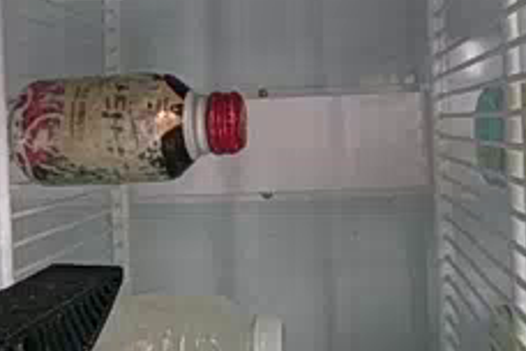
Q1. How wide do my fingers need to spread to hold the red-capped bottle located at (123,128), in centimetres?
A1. 6.0 centimetres.

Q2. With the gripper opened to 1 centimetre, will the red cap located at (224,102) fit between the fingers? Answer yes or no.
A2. No.

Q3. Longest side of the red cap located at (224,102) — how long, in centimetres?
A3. 3.5 centimetres.

